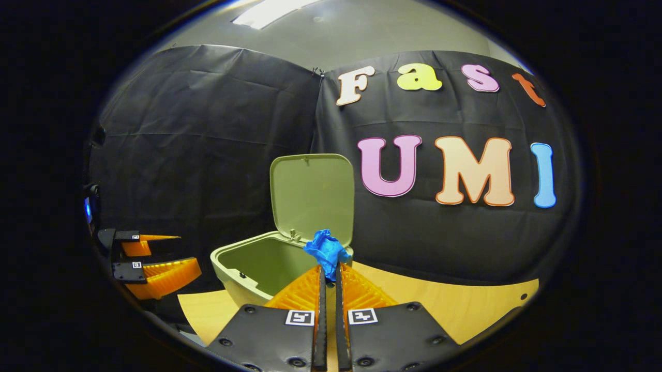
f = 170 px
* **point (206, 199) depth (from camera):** 80.7 centimetres
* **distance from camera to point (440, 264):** 56.7 centimetres
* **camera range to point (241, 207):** 90.3 centimetres
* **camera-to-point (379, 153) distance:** 77.1 centimetres
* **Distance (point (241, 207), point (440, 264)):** 107.5 centimetres
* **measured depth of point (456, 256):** 51.8 centimetres
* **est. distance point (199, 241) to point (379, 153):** 116.5 centimetres
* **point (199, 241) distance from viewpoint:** 79.3 centimetres
